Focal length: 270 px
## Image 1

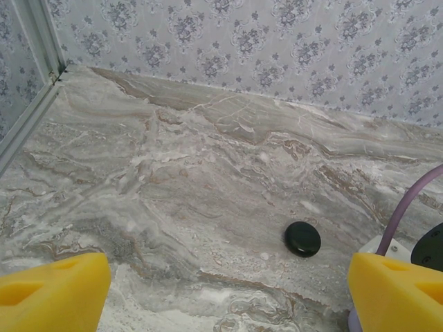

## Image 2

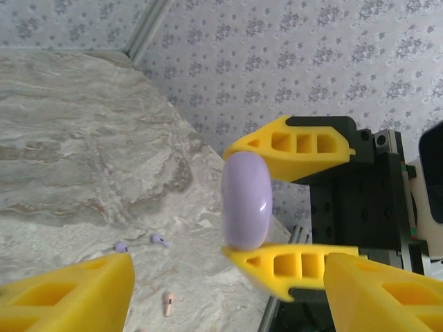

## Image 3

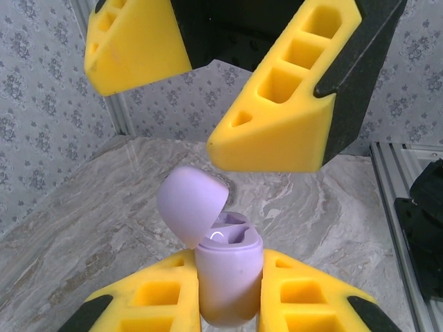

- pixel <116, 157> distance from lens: 28.7 in
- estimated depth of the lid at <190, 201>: 2.8 in
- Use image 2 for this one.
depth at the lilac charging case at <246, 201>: 4.6 in
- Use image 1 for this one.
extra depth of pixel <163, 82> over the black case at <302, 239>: 7.1 in
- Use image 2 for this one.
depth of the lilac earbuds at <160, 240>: 18.7 in
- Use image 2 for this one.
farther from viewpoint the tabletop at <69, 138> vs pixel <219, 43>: pixel <219, 43>
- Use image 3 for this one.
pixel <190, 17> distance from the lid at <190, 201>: 4.8 in
